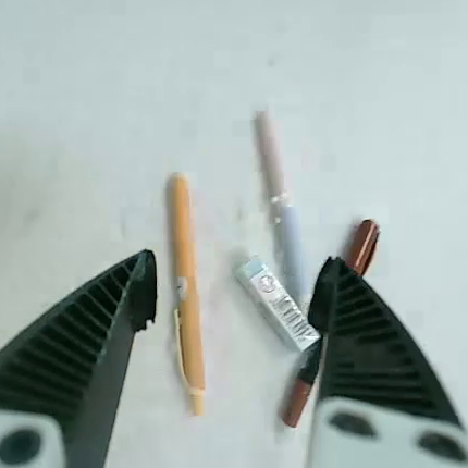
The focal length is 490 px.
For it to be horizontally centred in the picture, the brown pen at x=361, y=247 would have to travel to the left.
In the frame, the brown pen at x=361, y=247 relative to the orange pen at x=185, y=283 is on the right.
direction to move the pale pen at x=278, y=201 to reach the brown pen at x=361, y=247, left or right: right
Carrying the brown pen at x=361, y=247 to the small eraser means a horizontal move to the left in the frame.
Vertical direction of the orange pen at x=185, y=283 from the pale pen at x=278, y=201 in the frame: down
